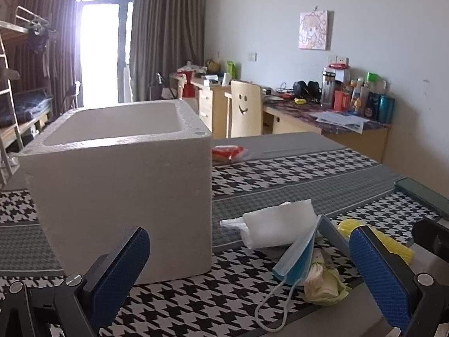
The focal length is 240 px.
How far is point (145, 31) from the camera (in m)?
3.10
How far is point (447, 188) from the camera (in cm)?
90.1
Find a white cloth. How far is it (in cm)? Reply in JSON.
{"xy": [270, 227], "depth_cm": 26.3}
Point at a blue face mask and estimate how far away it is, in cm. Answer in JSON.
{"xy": [291, 269], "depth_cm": 23.0}
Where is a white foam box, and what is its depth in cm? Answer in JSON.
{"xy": [104, 172], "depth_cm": 16.1}
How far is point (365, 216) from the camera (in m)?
0.37
